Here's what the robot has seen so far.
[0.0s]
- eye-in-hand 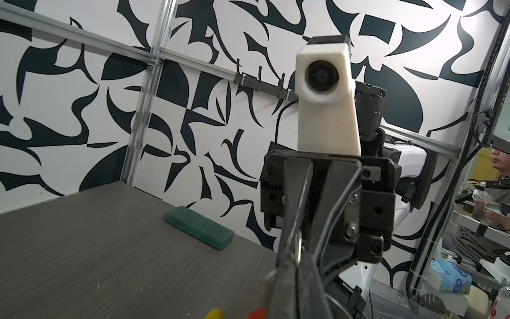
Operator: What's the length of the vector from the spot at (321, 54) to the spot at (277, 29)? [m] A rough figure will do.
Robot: 0.69 meters
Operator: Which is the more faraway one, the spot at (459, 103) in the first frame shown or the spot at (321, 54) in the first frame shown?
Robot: The spot at (459, 103) in the first frame shown
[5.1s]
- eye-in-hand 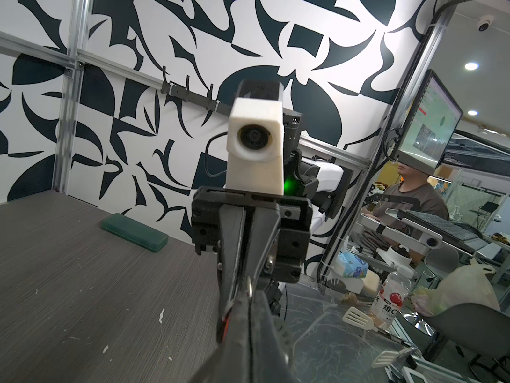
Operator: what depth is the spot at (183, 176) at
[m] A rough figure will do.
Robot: 0.76 meters
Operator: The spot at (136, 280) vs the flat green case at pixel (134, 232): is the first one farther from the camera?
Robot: No
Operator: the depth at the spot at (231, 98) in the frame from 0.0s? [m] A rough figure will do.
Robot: 0.81 meters
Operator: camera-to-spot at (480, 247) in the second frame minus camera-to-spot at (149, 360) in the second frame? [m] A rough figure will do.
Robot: 0.11 meters
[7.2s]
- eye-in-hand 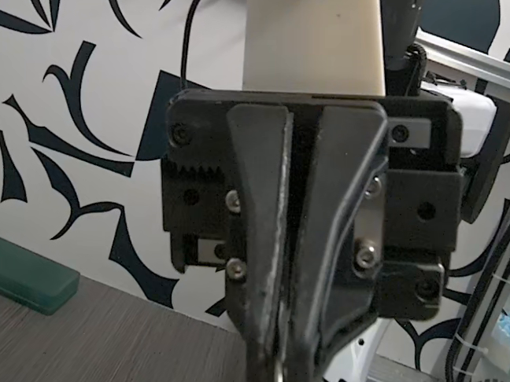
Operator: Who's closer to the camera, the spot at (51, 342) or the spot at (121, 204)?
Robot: The spot at (51, 342)
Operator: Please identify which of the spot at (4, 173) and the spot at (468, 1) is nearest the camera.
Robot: The spot at (468, 1)
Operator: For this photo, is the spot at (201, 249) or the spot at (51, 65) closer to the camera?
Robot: The spot at (201, 249)
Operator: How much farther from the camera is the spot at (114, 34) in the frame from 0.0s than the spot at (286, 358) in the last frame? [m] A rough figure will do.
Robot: 0.63 meters
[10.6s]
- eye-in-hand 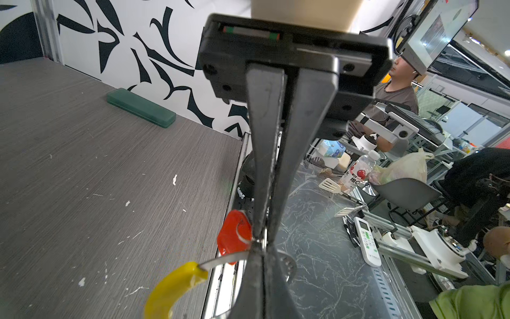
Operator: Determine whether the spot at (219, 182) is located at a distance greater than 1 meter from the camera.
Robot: No
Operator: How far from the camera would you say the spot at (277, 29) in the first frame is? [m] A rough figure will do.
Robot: 0.73 meters
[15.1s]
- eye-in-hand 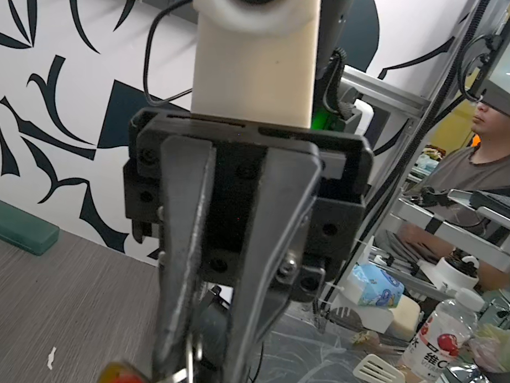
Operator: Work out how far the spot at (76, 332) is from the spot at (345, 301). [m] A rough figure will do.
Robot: 0.56 meters
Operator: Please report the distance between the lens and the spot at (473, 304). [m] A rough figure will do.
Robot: 0.74 meters
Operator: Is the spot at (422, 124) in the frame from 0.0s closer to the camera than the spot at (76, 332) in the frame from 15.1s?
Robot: No
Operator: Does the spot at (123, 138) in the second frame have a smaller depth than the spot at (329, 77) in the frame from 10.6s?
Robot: No
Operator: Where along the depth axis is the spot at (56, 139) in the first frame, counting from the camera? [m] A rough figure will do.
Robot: 0.72 meters
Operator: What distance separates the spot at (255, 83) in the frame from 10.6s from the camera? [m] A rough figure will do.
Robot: 0.08 meters
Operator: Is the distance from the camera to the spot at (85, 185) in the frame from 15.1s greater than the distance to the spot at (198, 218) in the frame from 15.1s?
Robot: Yes
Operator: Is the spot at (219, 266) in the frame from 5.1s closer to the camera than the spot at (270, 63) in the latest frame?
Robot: No
